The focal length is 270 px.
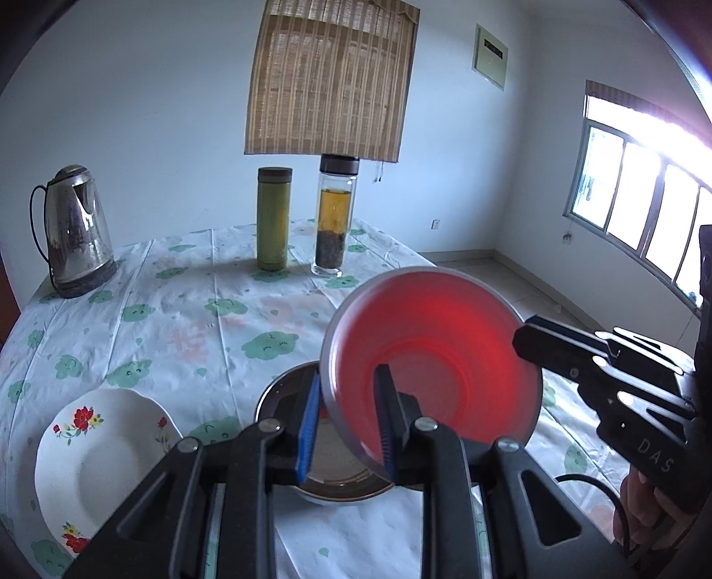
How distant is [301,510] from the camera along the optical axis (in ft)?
0.563

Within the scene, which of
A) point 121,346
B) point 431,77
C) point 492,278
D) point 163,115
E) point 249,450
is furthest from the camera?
point 492,278

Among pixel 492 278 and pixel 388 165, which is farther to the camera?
pixel 492 278

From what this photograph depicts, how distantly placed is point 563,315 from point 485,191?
156.6 cm

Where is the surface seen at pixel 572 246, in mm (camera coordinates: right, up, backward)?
(2442, 639, -2173)

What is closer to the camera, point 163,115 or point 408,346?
point 408,346

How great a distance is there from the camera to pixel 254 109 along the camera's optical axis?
1315mm

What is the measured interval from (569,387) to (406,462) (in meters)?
0.429

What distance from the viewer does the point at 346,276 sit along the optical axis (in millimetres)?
505

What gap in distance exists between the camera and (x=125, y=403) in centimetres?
17.7

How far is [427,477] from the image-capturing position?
62 millimetres

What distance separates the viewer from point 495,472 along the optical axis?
2.29 inches

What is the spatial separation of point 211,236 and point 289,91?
1415mm

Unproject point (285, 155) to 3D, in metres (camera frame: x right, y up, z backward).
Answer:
(-0.405, 0.970, -1.553)

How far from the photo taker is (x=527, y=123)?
7.091 ft

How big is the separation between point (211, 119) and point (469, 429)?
1.808 metres

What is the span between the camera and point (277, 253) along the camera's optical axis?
47.9cm
